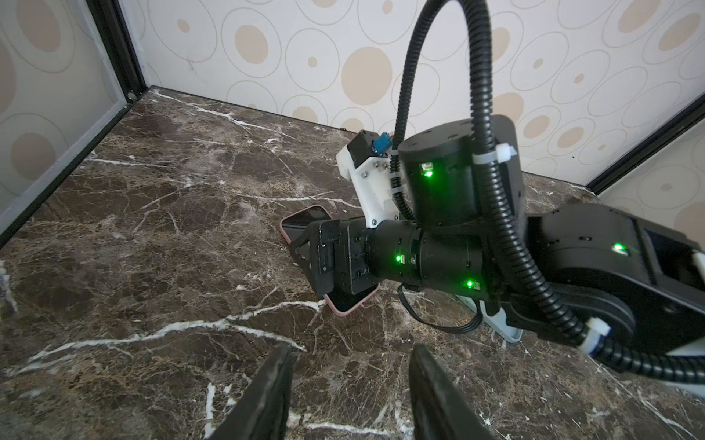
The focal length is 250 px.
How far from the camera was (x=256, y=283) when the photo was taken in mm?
294

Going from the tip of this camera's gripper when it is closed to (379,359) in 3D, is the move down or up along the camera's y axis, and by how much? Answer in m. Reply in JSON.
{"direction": "down", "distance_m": 0.098}

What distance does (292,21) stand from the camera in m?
0.43

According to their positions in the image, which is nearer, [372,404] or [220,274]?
[372,404]

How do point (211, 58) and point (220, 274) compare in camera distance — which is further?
point (211, 58)

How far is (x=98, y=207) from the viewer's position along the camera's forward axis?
296 mm

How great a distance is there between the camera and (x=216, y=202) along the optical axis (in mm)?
345

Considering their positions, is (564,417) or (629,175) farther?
(629,175)

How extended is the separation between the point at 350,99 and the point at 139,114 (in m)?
0.38

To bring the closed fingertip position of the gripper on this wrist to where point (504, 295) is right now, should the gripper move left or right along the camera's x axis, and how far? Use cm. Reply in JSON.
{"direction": "right", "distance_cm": 9.9}

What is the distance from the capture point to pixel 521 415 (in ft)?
0.94

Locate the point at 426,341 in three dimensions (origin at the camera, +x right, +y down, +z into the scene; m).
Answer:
(0.096, 0.142, 0.307)

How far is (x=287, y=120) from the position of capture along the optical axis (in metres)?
0.50

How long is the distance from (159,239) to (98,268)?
0.189 ft

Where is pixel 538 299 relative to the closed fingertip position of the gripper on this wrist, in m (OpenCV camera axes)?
(0.100, -0.011, 0.035)

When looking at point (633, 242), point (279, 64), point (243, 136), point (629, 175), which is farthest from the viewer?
point (629, 175)

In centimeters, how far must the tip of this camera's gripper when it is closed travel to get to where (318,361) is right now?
19.3

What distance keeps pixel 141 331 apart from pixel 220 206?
6.26 inches

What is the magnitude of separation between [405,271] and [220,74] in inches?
19.95

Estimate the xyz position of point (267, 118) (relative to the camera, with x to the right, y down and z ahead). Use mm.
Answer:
(-163, -188, 491)

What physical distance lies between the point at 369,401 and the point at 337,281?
122mm

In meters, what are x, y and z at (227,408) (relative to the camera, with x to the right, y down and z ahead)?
(-0.109, 0.158, 0.221)

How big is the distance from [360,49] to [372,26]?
0.128 feet

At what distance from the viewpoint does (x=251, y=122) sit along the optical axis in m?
0.47

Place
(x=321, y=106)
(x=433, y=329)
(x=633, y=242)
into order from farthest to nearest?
1. (x=321, y=106)
2. (x=433, y=329)
3. (x=633, y=242)

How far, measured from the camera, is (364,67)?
0.49 metres

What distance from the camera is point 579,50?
1.593ft
